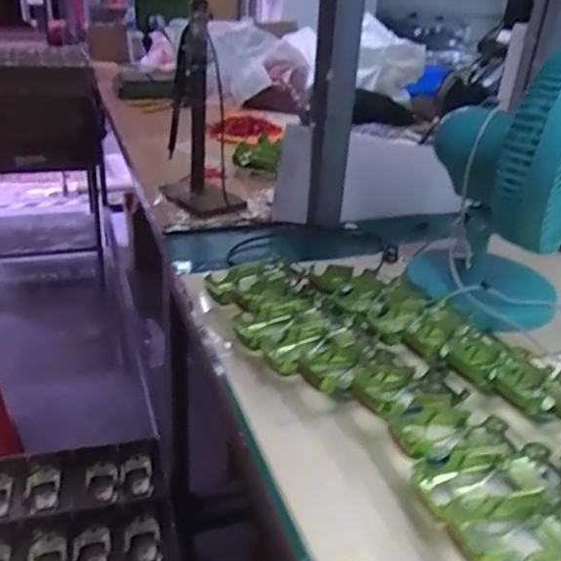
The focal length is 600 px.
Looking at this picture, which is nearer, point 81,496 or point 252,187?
point 81,496

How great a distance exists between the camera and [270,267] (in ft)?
2.596

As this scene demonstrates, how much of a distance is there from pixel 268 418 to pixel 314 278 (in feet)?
0.800

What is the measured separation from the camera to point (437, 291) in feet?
2.593

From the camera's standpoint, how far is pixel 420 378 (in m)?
0.622

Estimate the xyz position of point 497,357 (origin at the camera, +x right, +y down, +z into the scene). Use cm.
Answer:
(24.0, 8.5, 66.1)

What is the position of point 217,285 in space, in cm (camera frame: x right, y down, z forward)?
(-7.7, 0.6, 73.3)

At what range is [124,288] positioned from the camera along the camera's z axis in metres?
2.519

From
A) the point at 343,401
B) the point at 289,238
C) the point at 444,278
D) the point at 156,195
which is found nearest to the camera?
the point at 343,401

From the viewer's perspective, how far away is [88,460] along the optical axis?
1.090 metres

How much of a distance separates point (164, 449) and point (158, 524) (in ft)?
0.542

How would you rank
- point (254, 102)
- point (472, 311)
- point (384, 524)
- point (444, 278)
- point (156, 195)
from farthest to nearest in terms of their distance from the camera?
1. point (254, 102)
2. point (156, 195)
3. point (444, 278)
4. point (472, 311)
5. point (384, 524)

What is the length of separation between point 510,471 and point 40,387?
148.8cm

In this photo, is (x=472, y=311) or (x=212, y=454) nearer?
(x=472, y=311)

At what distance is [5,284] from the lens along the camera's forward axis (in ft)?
7.736

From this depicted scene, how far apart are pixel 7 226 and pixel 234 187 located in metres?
1.394

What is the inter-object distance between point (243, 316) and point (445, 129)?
337 millimetres

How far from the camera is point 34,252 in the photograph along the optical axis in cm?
217.1

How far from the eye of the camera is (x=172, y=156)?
1068mm

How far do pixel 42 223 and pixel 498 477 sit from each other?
6.835 feet

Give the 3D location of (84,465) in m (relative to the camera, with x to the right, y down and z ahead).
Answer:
(-0.356, 0.334, 1.080)

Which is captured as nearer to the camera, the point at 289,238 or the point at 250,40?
the point at 289,238

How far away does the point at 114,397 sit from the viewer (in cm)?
177.1
